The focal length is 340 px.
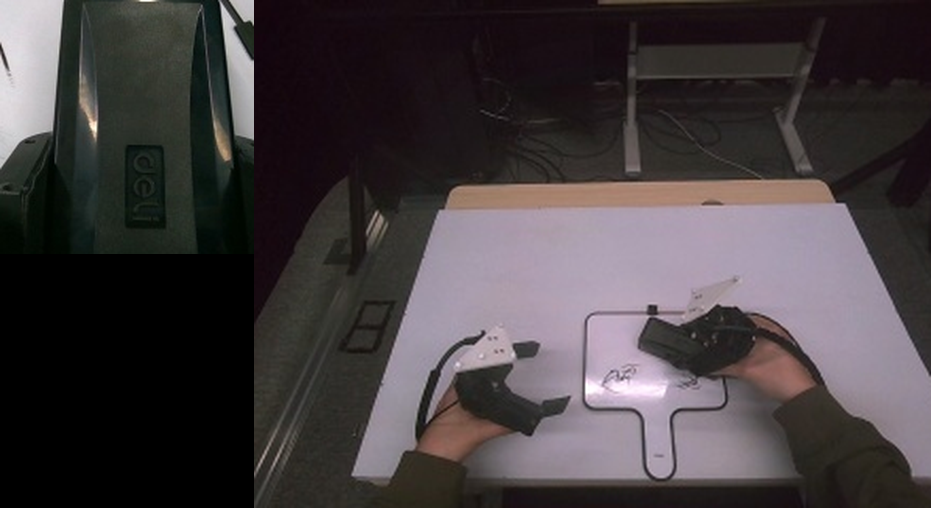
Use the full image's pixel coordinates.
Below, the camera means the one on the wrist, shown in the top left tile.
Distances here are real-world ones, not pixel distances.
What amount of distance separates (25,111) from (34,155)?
0.05 metres

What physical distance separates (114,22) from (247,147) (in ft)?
0.15

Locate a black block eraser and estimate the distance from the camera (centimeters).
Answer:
[140, 156], 7.8 centimeters

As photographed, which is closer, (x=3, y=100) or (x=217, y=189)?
(x=217, y=189)

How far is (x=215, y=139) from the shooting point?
0.264ft

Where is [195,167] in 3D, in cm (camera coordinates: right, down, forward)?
(1.5, 0.9, 7.8)

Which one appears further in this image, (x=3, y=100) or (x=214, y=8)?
(x=3, y=100)

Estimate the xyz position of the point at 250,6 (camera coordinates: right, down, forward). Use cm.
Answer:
(5.4, -5.2, 15.3)

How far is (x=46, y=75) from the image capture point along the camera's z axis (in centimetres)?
12.7

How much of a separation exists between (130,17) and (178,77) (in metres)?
0.02

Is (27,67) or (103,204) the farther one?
(27,67)

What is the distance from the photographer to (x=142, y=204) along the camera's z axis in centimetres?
7.4

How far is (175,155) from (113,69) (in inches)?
1.04

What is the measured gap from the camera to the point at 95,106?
3.22 inches

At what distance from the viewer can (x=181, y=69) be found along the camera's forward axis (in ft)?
0.28

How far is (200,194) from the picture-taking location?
76mm

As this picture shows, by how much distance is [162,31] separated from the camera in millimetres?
90

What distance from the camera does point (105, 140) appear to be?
0.08 metres
